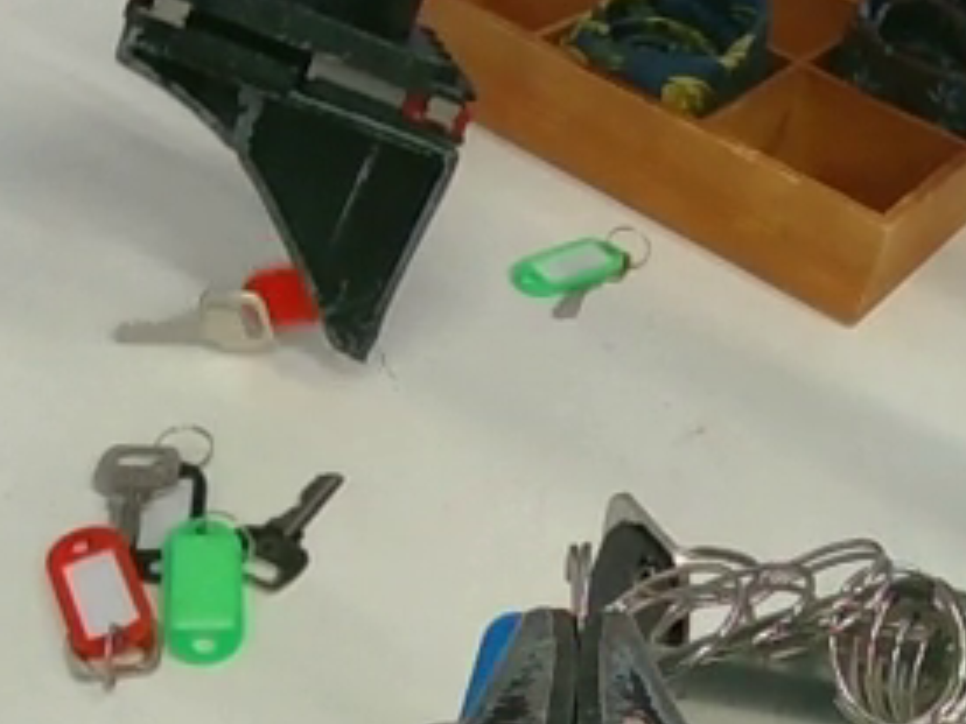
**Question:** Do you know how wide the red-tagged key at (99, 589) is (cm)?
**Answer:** ~2.2 centimeters

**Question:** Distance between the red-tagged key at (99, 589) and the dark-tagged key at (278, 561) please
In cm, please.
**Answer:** ~5.0 centimeters

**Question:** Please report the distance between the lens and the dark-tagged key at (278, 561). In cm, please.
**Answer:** ~39.8 centimeters

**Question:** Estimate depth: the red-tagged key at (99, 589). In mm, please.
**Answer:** ~374 millimeters

